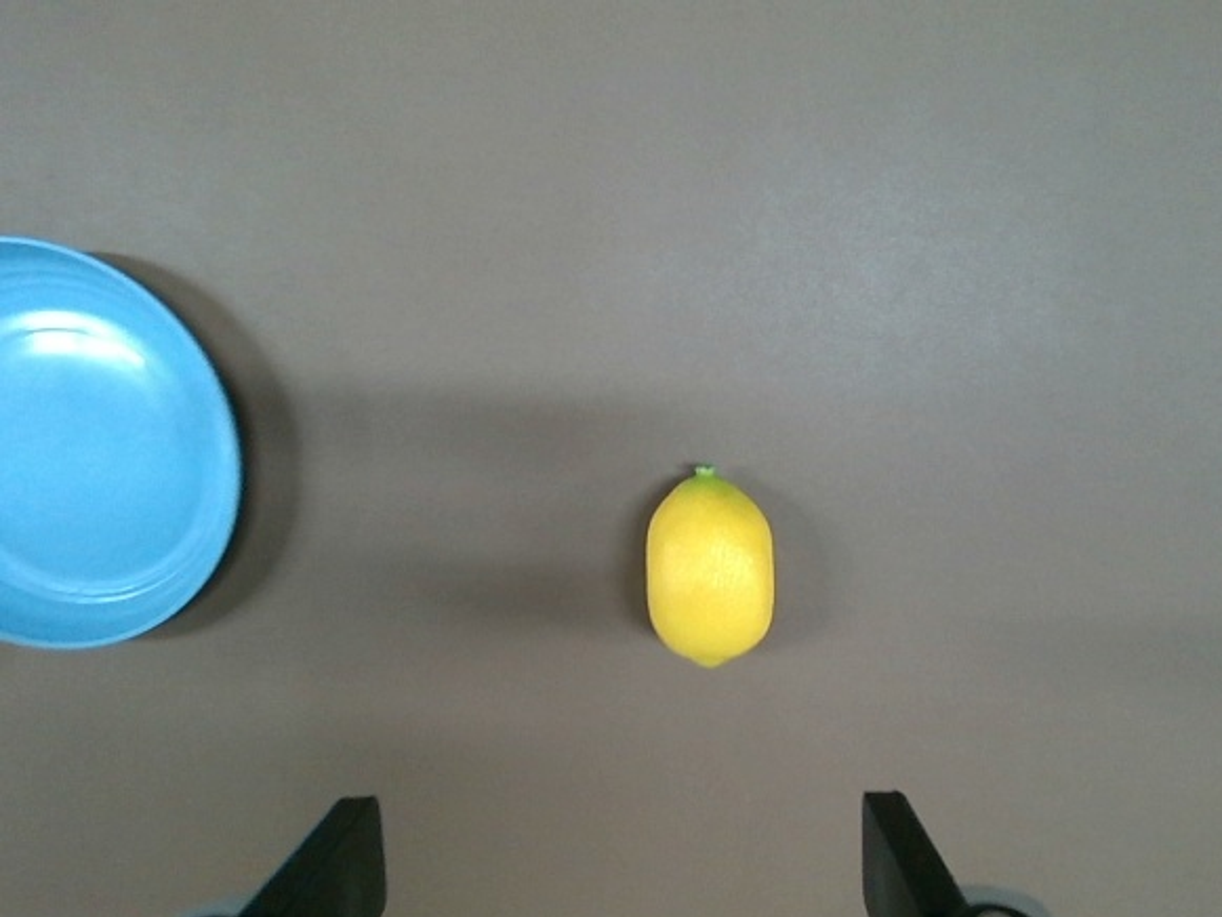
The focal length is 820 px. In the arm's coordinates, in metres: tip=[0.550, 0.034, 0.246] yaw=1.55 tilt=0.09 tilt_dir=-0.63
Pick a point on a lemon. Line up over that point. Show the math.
Lemon: pixel (707, 545)
Spot straight below the gripper: (671, 559)
Offset right in the image ≈ 0.016 m
Offset up in the image ≈ 0.006 m
Image right, in the arm's axes = (cos(yaw), sin(yaw)) = (cos(1.55), sin(1.55)) = (0.021, 1.000)
Image up, in the arm's axes = (-sin(yaw), cos(yaw)) = (-1.000, 0.021)
Move = offset right · image right + offset up · image up = 0.016 · (0.021, 1.000) + 0.006 · (-1.000, 0.021) = (-0.006, 0.016) m
Goal = tip + move = (0.550, 0.034) + (-0.006, 0.016) = (0.544, 0.050) m
Distance to move = √((-0.006)² + 0.016²) = 0.017 m
Lined up already (within 0.02 m)? 0.017 < 0.02, so yes
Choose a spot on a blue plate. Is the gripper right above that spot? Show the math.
Blue plate: pixel (118, 436)
Spot straight below the gripper: (671, 559)
Offset right in the image ≈ -0.278 m
Offset up in the image ≈ 0.051 m
Image right, in the arm's axes = (cos(yaw), sin(yaw)) = (cos(1.55), sin(1.55)) = (0.021, 1.000)
Image up, in the arm's axes = (-sin(yaw), cos(yaw)) = (-1.000, 0.021)
Move = offset right · image right + offset up · image up = -0.278 · (0.021, 1.000) + 0.051 · (-1.000, 0.021) = (-0.057, -0.277) m
Goal = tip + move = (0.550, 0.034) + (-0.057, -0.277) = (0.493, -0.243) m
Distance to move = √((-0.057)² + (-0.277)²) = 0.283 m
Lined up (within 0.02 m)? 0.283 ≥ 0.02, so no
